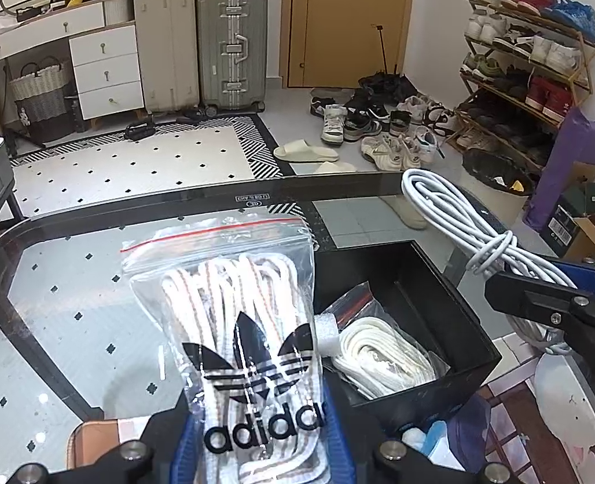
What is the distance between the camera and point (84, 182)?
48.19 inches

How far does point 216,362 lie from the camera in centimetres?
9.7

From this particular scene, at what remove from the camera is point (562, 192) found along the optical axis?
1.102 metres

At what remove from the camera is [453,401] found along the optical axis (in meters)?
0.195

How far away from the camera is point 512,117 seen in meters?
1.435

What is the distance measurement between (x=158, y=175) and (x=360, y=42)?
173.0cm

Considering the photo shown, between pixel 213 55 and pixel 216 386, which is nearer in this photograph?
pixel 216 386

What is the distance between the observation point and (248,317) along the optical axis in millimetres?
109

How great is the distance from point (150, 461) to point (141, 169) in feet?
4.649

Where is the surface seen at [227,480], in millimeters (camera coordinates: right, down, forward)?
(-18, 63, 77)

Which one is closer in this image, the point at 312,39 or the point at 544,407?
the point at 544,407

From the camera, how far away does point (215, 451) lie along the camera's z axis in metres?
0.081

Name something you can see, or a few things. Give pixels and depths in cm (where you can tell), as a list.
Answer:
- glass table [47, 310]
- black box [412, 265]: 26.2 cm

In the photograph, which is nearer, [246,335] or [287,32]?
[246,335]

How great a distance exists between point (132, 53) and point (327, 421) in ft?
6.082

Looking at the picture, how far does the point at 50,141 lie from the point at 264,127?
117.9 cm

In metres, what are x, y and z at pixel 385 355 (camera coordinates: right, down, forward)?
(0.063, 0.078, 0.235)

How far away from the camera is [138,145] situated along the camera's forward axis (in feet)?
4.877
